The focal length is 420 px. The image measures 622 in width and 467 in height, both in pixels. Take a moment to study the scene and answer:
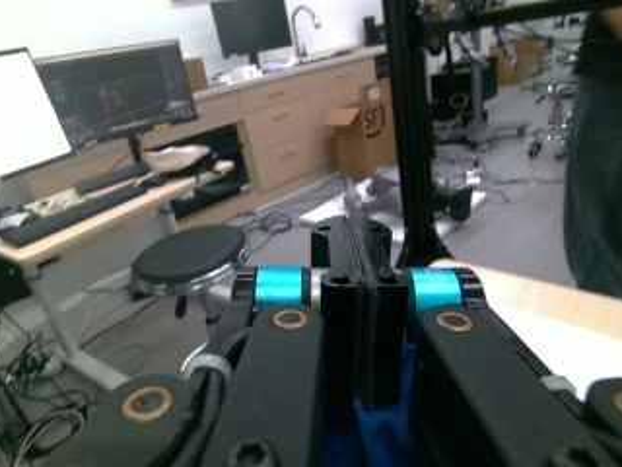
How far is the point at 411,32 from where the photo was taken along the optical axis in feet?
3.975

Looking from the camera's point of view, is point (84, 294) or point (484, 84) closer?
point (84, 294)

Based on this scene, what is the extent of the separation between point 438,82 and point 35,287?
3.503 metres

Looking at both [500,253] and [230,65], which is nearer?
[500,253]

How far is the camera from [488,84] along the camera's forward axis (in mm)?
3830

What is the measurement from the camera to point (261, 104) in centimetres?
285.8

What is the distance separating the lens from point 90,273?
5.673ft

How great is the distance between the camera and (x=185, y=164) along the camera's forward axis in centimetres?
153.2

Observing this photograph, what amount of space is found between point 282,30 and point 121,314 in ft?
7.944

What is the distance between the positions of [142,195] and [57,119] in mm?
384

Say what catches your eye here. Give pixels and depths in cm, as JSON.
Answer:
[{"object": "keyboard", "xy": [70, 211], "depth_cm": 137.3}]

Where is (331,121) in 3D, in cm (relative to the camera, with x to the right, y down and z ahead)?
(14.6, -80.6, 304.5)

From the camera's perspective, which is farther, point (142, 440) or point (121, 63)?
point (121, 63)

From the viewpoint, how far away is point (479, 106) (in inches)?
139.55

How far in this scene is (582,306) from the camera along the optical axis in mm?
587

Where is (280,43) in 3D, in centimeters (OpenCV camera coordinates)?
(-23.5, -147.1, 326.4)

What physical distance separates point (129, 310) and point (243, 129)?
1.388 m

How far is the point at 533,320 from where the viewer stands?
21.79 inches
